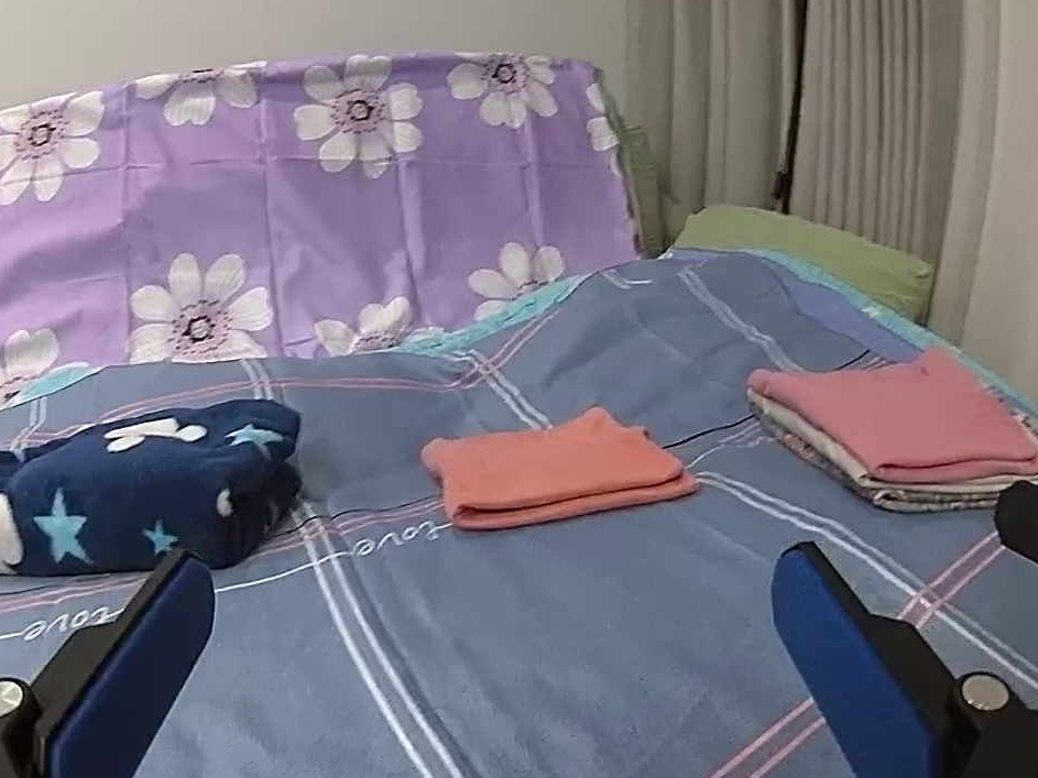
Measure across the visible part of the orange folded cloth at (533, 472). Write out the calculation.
Real size ≈ 19.3 cm
Edges: (439, 490), (662, 449)
Size in the image = sqrt((662 - 439)^2 + (490 - 449)^2) = 227 px
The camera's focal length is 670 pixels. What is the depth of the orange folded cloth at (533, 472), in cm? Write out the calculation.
Depth = focal length * real size / size in the image = 670 * 19.3 / 227 = 57.0 cm
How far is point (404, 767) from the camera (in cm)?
29.2
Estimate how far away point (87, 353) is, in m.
0.916
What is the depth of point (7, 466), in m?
0.489
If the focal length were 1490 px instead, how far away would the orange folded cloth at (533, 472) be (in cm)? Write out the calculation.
Depth = focal length * real size / size in the image = 1490 * 19.3 / 227 = 126.7 cm
